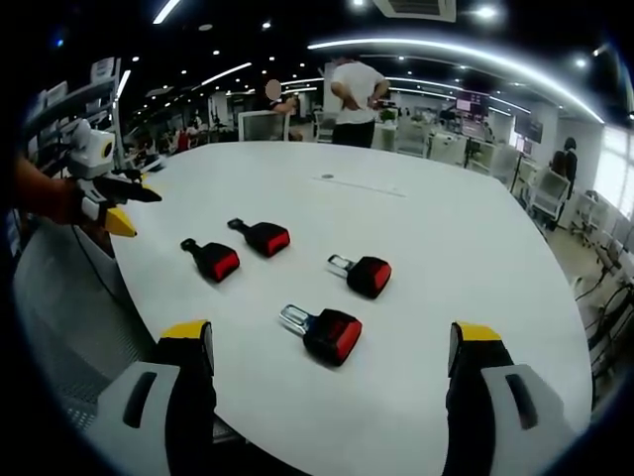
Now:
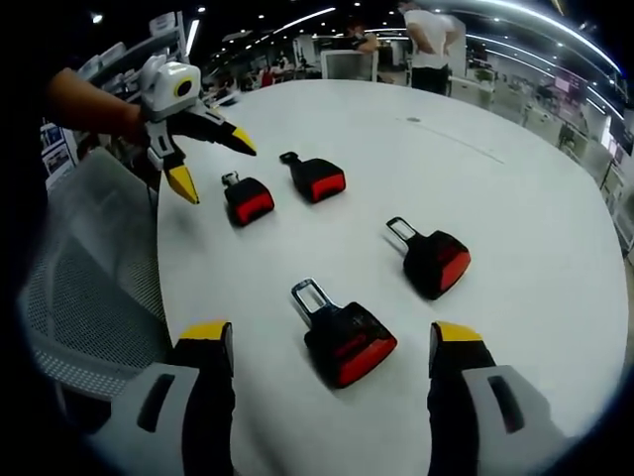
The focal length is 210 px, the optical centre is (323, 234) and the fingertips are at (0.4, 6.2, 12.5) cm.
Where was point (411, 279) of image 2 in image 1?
[355, 289]
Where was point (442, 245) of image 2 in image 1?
[369, 264]
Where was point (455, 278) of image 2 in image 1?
[384, 282]
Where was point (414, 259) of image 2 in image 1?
[353, 276]
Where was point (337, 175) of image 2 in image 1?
[284, 233]
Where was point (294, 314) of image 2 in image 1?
[285, 331]
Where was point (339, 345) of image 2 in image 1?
[328, 333]
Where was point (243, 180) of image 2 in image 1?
[206, 246]
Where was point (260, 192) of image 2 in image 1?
[228, 253]
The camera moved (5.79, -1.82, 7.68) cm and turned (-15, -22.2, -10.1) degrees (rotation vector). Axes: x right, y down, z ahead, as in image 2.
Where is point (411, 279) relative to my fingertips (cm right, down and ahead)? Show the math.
In image 1: (355, 289)
Lens distortion: small
Without the rotation = (355, 289) rotated by (15, 22.2, 10.1) degrees = (438, 249)
Disparity in y = 249 - 279 = -30 px
Pixels from centre = 249 - 234 = 15 px
Depth = (focal length * move down - pixels from centre * move ahead) / disparity = (210 * (-1.82) - 15 * 7.68) / (-30) = (-382.2 - 115.2) / (-30) = -497.4 / (-30) = 16.6 cm
Right of the camera ~ 7.6 cm
Down from the camera ~ 3.8 cm
Offset = (right, down, depth) - fingertips = (7.6, 3.8, 16.6) - (0.4, 6.2, 12.5) = (7.2, -2.4, 4.1) cm
Would closing now pinch that exact spot? no
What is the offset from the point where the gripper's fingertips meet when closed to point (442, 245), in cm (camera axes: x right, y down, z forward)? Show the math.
In image 1: (369, 264)
Lens distortion: too large to triangulate
Depth by eye ~ 15.3 cm
Right of the camera ~ 9.8 cm
Down from the camera ~ 0.9 cm
Offset = (right, down, depth) - fingertips = (9.8, 0.9, 15.3) - (0.4, 6.2, 12.5) = (9.4, -5.3, 2.8) cm
Would closing now pinch that exact spot? no
